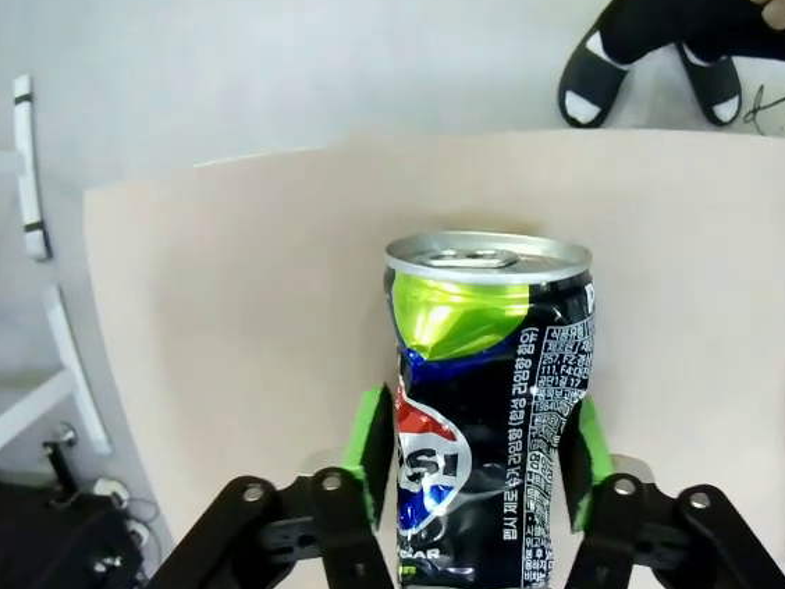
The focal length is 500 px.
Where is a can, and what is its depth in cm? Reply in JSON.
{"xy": [492, 308], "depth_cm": 11.0}
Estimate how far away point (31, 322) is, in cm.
96.1
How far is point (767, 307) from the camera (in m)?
0.168
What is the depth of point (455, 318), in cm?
11.1
